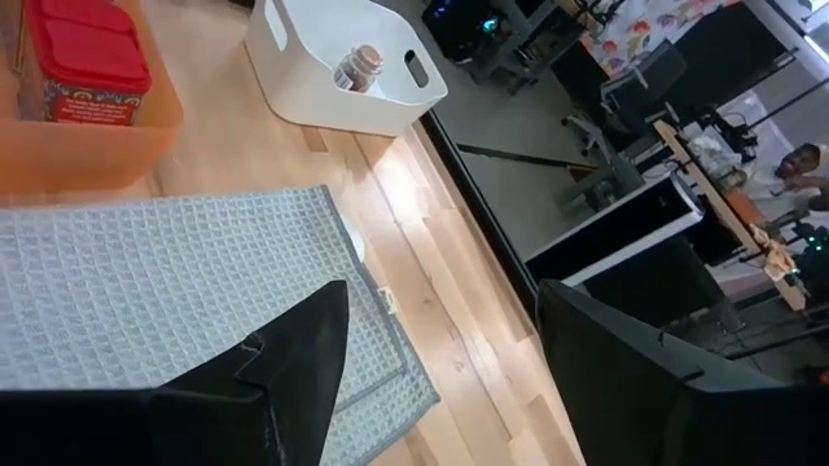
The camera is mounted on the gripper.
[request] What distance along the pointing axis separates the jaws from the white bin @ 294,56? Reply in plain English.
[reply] The remaining forward travel before the fingers are even with the white bin @ 294,56 is 298 millimeters.
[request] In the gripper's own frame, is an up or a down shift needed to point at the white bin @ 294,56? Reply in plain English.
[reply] In the gripper frame, pointing straight at the white bin @ 294,56 requires the gripper to move up.
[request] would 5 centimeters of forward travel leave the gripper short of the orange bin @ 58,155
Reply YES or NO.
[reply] YES
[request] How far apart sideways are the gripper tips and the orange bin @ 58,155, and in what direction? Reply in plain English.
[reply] Laterally, the orange bin @ 58,155 lies away from the gripper tips by 198 millimeters left.
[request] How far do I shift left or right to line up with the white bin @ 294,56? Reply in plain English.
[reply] For the fingers to line up with the white bin @ 294,56, the hand should shift 114 millimeters left.
